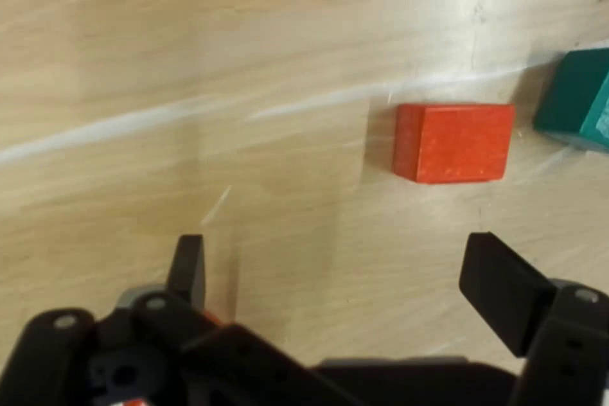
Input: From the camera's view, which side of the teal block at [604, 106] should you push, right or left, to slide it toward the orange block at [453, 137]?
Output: right
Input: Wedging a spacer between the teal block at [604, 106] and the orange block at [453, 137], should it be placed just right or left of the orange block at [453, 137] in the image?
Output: right
